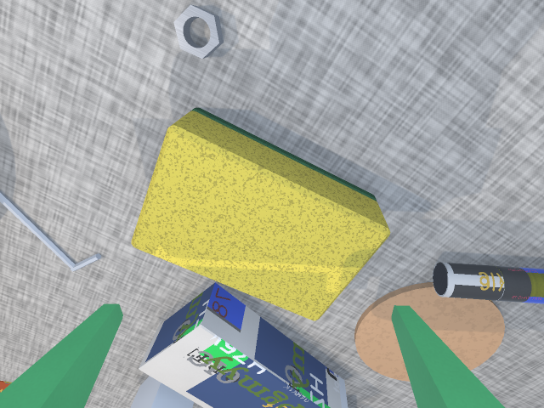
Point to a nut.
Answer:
[185,33]

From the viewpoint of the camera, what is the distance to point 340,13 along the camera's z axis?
12.2 centimetres

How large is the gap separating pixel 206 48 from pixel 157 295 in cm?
15.3

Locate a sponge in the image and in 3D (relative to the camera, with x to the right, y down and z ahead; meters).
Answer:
(256, 216), at (-0.007, 0.005, 0.131)

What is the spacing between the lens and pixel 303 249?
5.40 inches

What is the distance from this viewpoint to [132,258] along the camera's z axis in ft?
0.631

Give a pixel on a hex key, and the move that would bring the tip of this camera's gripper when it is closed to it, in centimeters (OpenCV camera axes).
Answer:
(43, 235), offset (-12.7, -2.2, 6.4)

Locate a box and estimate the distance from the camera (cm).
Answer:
(236,359), 17.8 cm

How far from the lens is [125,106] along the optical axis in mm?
147

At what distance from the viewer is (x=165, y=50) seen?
0.134 metres

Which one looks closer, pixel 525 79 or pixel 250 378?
pixel 525 79

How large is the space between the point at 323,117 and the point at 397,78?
0.112 ft

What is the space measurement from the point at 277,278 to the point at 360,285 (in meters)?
0.067

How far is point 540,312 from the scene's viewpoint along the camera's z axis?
18.8cm

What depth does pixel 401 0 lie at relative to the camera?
119 millimetres

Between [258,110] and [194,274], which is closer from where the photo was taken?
[258,110]

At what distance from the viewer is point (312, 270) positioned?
0.143m

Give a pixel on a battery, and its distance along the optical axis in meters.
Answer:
(505, 284), 0.159 meters

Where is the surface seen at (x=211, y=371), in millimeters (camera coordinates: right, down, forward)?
(-36, 98, 185)

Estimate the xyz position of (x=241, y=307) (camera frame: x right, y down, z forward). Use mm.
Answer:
(-19, 65, 199)

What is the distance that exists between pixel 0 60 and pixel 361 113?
0.162 m

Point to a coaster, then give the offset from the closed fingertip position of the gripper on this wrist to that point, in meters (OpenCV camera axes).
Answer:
[446, 316], offset (0.112, 0.027, 0.068)
